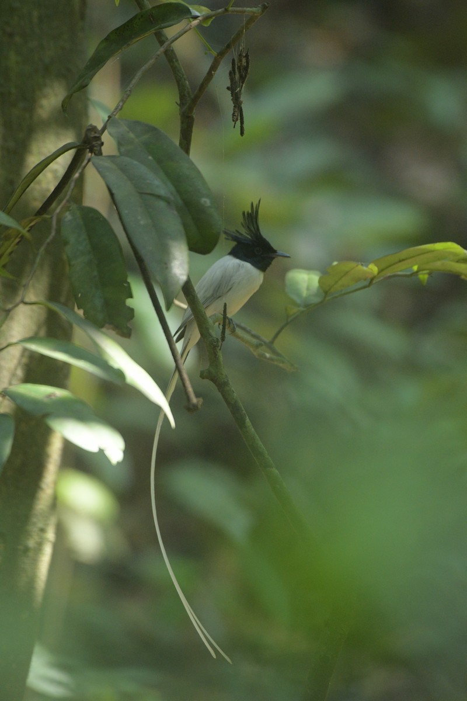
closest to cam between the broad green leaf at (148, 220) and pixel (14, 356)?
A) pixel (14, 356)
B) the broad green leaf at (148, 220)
B
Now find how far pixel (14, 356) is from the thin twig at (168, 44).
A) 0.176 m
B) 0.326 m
B
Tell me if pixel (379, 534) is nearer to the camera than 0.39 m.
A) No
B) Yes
A
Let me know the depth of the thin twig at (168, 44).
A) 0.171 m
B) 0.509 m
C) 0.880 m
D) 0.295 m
C
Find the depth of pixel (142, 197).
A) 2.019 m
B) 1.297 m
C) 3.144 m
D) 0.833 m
D
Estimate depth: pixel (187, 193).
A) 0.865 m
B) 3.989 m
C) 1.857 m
A
